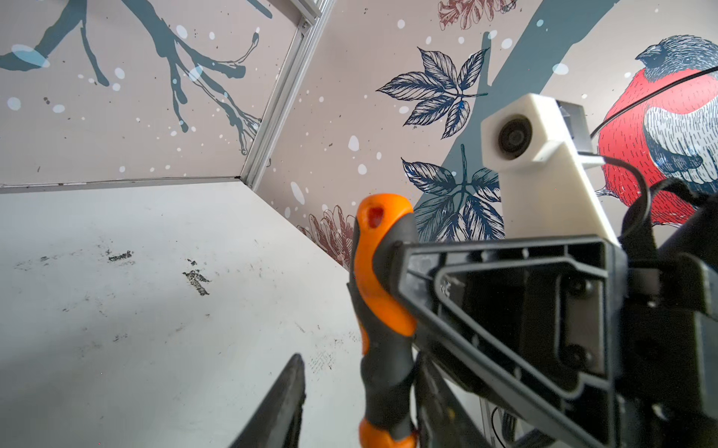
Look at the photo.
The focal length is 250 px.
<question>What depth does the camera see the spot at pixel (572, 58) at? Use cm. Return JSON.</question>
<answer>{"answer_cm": 44}</answer>
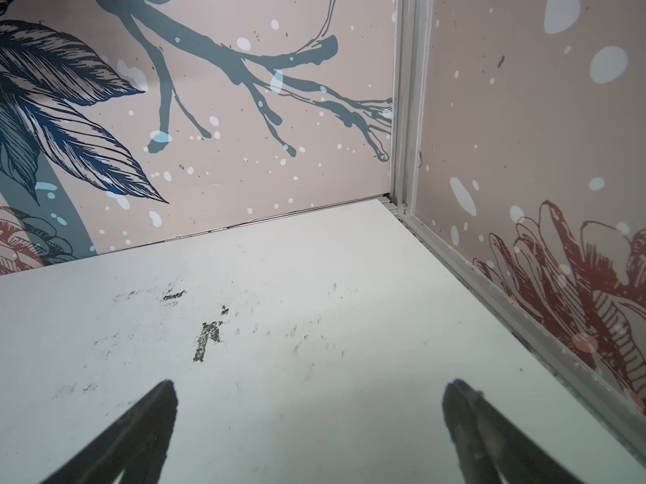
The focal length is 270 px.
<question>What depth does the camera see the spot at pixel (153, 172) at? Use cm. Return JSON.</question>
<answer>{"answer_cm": 44}</answer>
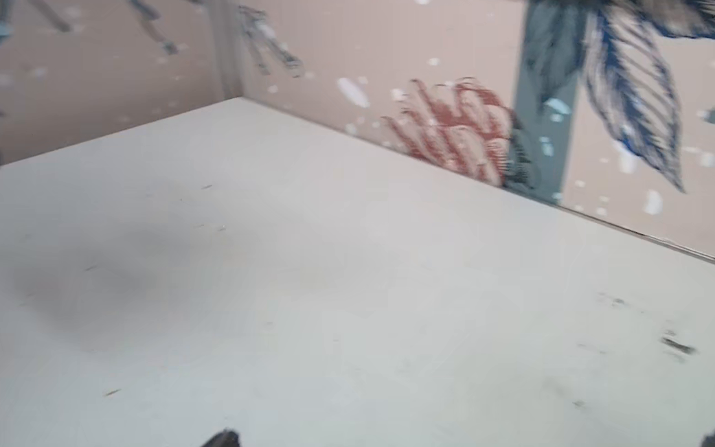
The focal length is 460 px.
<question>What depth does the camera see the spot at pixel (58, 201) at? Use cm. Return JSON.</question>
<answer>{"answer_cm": 61}</answer>
